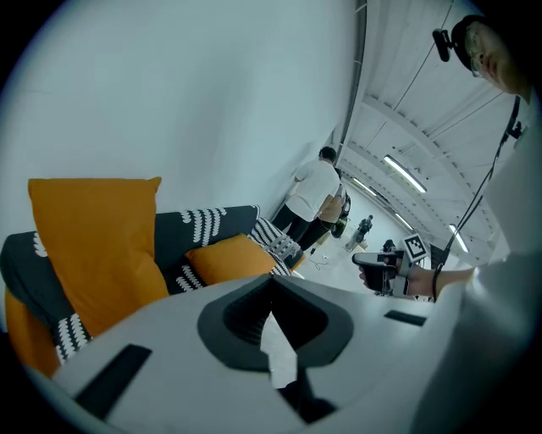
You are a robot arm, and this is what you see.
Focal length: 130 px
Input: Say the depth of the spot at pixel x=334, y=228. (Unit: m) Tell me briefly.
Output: Approximately 2.04 m.
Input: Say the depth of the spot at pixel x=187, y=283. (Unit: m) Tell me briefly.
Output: Approximately 0.54 m.
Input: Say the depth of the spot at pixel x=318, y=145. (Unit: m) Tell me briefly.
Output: Approximately 1.56 m.
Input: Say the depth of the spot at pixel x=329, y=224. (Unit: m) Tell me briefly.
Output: Approximately 1.95 m.
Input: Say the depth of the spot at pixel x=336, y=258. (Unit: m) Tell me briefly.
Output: Approximately 3.06 m.
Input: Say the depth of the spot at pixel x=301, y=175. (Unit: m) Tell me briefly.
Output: Approximately 1.38 m.
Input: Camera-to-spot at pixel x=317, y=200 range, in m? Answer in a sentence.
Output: It's about 1.36 m away.
